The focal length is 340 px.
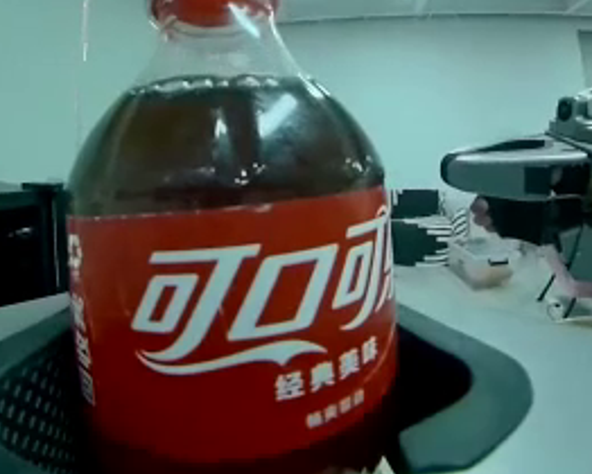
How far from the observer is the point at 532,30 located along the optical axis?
3.098 metres

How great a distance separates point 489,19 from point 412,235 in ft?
8.226

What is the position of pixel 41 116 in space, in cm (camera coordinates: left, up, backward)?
(104.4, 44.2, -109.7)

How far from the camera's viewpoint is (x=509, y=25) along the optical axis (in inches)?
122.40

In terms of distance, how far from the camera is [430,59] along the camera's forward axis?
129.41 inches

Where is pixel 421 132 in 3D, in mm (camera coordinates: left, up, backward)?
(-1357, 1039, -3498)

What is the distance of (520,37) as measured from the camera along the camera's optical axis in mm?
3132

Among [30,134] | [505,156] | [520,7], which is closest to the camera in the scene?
[505,156]

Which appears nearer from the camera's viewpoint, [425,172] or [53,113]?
[53,113]

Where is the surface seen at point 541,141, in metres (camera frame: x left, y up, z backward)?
(-0.210, 0.066, -0.262)

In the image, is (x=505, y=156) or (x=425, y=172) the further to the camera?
(x=425, y=172)

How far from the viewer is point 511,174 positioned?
0.751 ft

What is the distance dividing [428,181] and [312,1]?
2320mm

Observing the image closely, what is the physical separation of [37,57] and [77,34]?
0.293 m

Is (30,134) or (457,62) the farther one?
(457,62)

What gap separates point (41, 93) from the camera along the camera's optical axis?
1.064 meters

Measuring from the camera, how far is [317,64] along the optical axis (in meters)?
3.397

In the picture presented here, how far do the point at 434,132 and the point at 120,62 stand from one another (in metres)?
3.144

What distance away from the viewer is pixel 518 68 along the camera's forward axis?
3230 mm

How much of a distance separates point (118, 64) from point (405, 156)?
2.975 meters

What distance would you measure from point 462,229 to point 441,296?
93.4 centimetres

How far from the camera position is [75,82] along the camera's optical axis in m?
1.238

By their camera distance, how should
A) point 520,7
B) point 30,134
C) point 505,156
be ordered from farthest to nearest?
point 520,7, point 30,134, point 505,156
